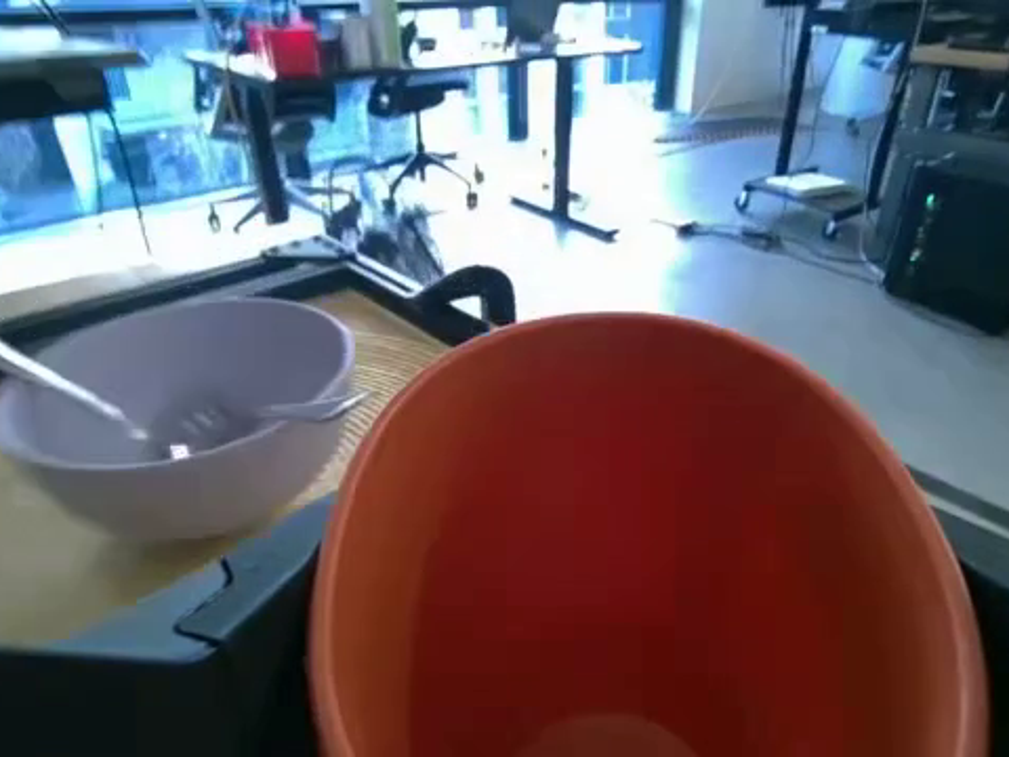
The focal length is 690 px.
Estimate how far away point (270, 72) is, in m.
1.950
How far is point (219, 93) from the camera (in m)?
2.454
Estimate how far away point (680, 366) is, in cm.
11.4
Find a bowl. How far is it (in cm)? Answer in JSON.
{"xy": [640, 575], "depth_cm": 13.3}
